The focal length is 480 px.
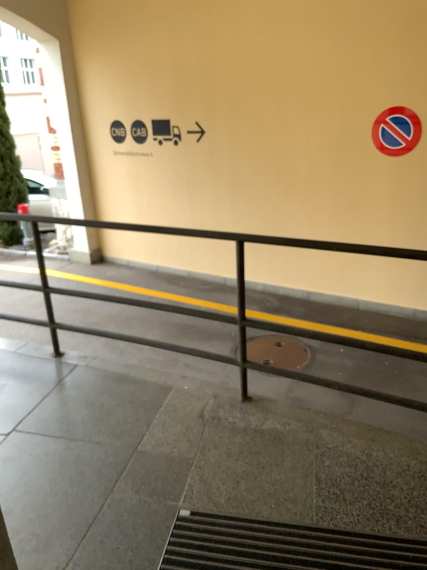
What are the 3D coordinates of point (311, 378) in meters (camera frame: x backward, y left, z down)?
(-2.21, -0.46, 0.46)

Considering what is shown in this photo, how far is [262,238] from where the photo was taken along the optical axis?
2.22 metres

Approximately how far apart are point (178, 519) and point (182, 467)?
278 millimetres

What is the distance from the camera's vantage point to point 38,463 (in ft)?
7.20

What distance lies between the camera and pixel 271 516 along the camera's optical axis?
6.11 ft

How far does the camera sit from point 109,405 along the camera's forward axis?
8.53 ft

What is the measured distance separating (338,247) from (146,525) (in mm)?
1438

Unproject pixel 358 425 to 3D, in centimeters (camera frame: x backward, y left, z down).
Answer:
(-237, -72, 73)

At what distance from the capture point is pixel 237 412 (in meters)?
2.50

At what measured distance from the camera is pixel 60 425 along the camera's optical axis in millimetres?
2449

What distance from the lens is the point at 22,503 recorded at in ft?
6.49

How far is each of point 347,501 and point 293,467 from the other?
0.89 ft

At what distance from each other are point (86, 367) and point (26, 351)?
52cm

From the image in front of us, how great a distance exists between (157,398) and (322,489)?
3.39 ft

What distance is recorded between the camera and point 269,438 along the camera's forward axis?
7.53ft

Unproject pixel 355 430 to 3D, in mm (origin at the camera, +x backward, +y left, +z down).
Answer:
(-2324, -697, 733)

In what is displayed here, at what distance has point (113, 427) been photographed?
2.42 meters
